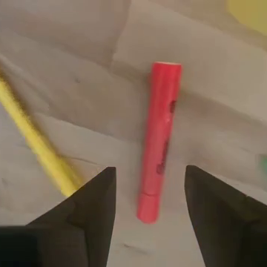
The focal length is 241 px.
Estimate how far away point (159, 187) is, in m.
0.18
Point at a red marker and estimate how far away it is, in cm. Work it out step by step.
Pixel: (159, 141)
Opposite edges: (144, 141), (168, 144)
Apparent size = √((168 − 144)² + (144 − 141)²) = 24 px
True size ≈ 1.6 cm
Depth = focal length × true size / apparent size = 241 × 1.6 / 24 = 16.1 cm
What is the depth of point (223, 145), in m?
0.18
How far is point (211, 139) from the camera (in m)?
0.18
